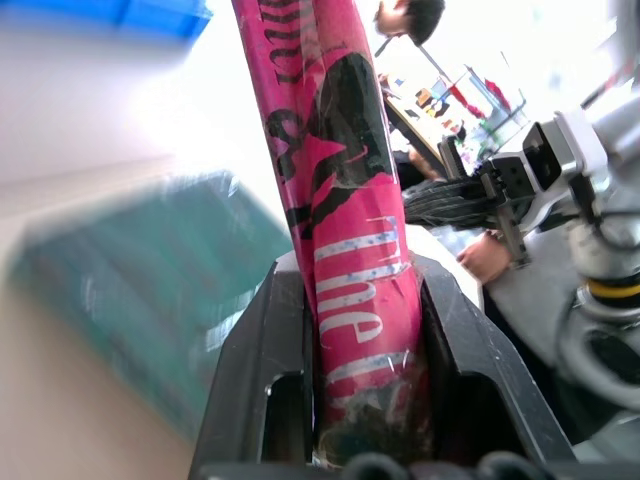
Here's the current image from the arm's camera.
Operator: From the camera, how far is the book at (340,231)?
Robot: Maybe 6.2 centimetres.
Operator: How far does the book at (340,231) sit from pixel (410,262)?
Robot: Looks like 1.3 centimetres.
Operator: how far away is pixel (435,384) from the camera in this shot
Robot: I'd estimate 6.2 centimetres.
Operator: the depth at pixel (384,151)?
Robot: Roughly 6.5 centimetres from the viewpoint.
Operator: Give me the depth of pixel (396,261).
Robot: Roughly 6.3 centimetres from the viewpoint.
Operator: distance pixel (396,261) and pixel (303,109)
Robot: They're about 3.0 centimetres apart.
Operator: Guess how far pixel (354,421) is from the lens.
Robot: Maybe 6.1 centimetres.
